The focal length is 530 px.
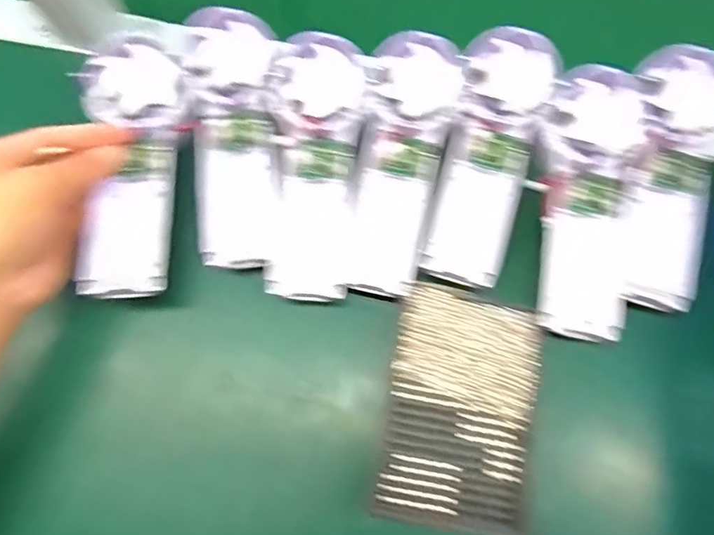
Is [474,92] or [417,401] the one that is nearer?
[417,401]

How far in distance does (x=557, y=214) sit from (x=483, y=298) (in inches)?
2.87

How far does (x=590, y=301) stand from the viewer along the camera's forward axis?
32.4 centimetres

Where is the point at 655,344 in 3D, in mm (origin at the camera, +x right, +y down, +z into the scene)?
(224, 58, 393)

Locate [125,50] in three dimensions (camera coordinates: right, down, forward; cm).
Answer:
(-15.9, -14.9, 36.5)

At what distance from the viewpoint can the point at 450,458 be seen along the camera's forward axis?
12.28 inches

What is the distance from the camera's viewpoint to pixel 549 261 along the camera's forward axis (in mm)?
334

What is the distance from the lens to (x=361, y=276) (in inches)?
13.05

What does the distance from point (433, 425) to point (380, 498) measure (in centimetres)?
5.2

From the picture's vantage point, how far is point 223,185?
351mm

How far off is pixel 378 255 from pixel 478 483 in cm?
14.8

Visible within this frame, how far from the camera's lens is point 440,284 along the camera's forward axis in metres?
0.34

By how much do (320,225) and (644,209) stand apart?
8.42 inches

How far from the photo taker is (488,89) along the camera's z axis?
0.36 meters

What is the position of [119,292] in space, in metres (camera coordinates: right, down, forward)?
(-0.144, 0.015, 0.322)

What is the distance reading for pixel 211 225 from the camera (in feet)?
1.14

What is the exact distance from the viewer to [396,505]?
306 millimetres

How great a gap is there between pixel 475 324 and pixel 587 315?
0.07 m

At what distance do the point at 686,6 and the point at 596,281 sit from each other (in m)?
0.85

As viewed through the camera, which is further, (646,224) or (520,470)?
(646,224)

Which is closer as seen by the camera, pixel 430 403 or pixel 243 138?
pixel 430 403
